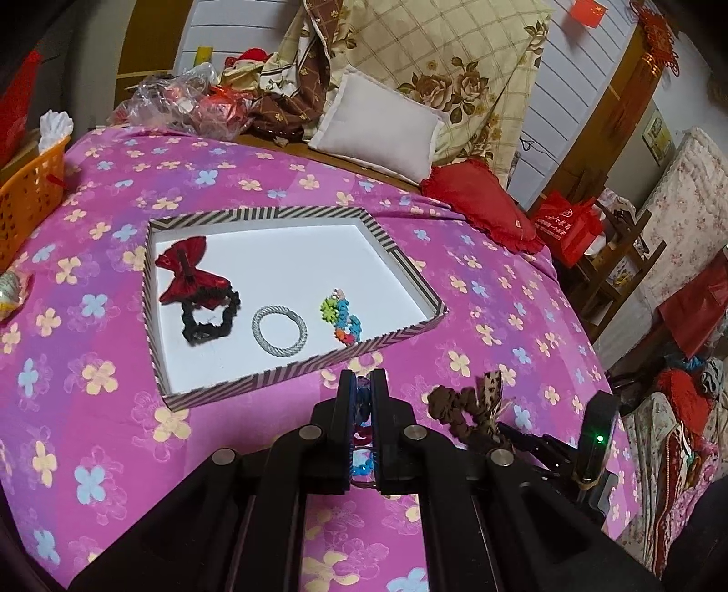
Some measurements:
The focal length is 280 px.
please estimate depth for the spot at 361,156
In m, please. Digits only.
0.773

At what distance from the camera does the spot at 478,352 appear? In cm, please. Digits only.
37.6

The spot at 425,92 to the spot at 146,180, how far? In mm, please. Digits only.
935

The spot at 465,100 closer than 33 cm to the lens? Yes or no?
No

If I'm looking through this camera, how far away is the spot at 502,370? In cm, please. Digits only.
37.1

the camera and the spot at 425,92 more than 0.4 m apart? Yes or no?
Yes

